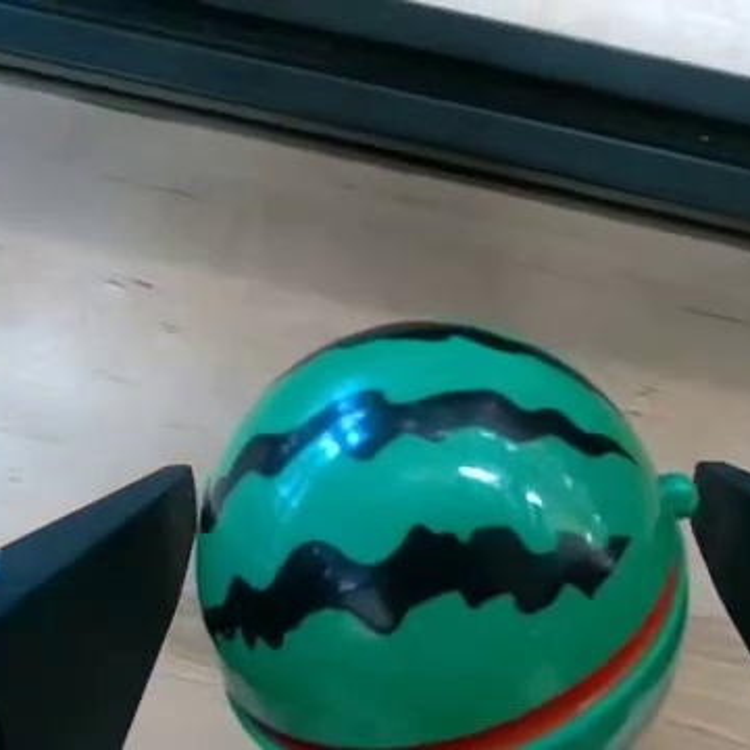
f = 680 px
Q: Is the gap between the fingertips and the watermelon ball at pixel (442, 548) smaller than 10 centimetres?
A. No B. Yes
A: B.
